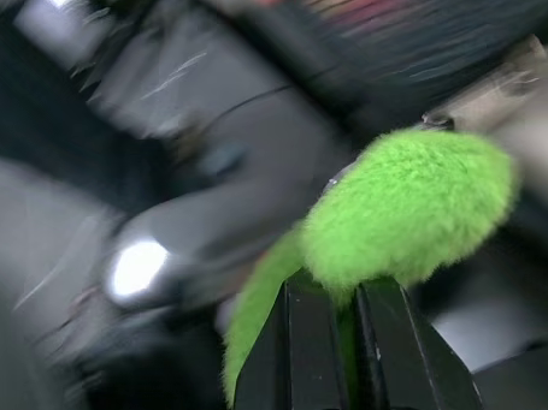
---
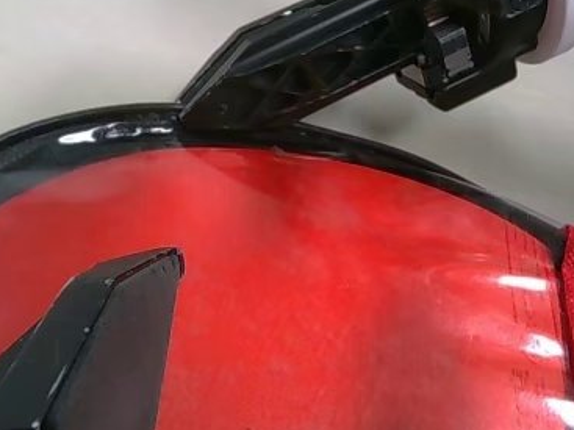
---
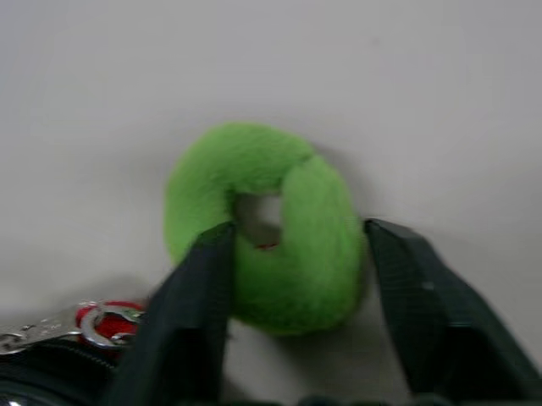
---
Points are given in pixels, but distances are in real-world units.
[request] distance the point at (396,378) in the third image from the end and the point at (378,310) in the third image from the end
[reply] 13 mm
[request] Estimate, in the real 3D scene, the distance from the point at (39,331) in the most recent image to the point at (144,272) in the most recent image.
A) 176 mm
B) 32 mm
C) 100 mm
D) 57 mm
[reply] B) 32 mm
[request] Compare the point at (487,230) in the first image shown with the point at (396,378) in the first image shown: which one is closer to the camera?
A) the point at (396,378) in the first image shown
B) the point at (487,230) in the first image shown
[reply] A) the point at (396,378) in the first image shown
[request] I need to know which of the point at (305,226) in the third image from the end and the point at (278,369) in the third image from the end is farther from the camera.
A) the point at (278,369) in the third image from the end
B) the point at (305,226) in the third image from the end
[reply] B) the point at (305,226) in the third image from the end
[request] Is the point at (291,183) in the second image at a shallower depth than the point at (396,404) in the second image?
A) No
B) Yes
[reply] A) No
